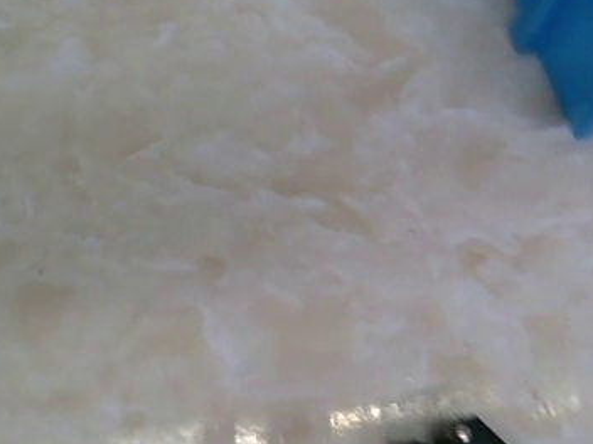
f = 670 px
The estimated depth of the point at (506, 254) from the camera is 310 mm.
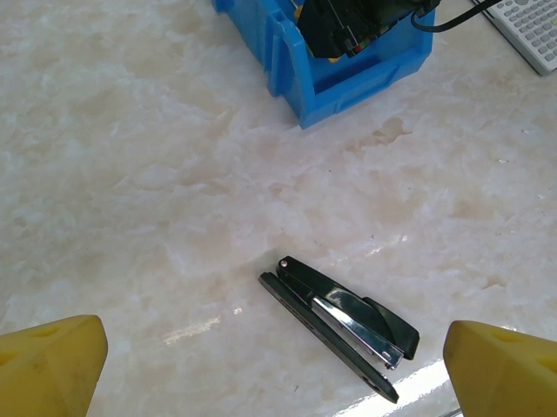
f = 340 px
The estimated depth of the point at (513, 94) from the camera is 404 mm.
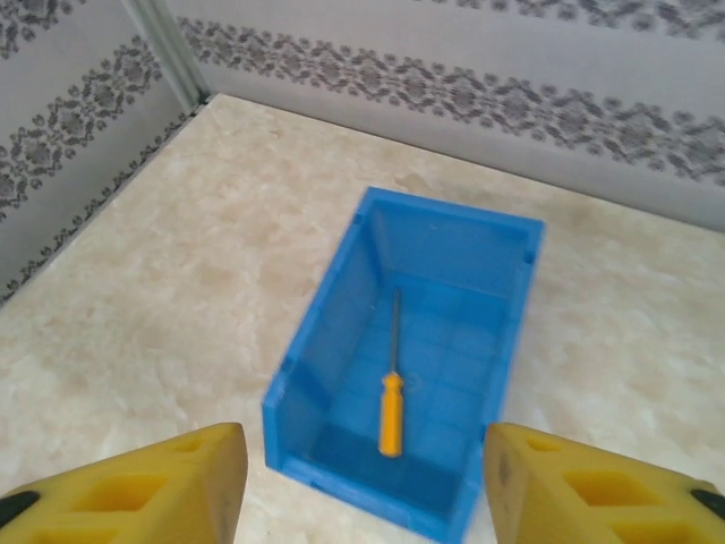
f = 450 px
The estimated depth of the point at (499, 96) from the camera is 479 mm.
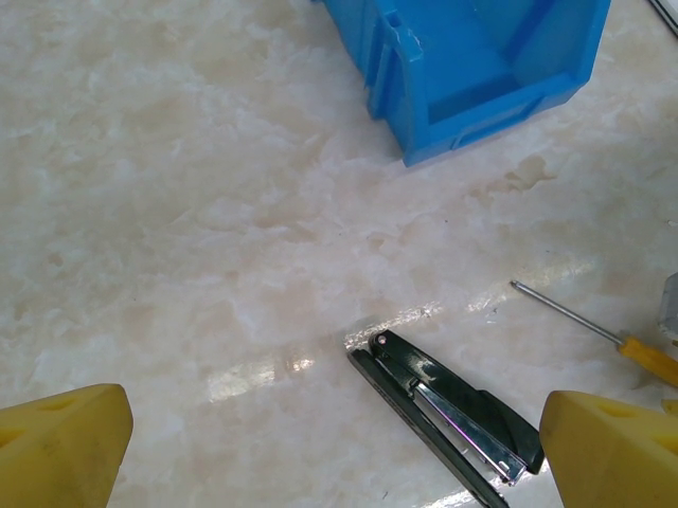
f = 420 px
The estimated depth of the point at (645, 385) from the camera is 326 mm.
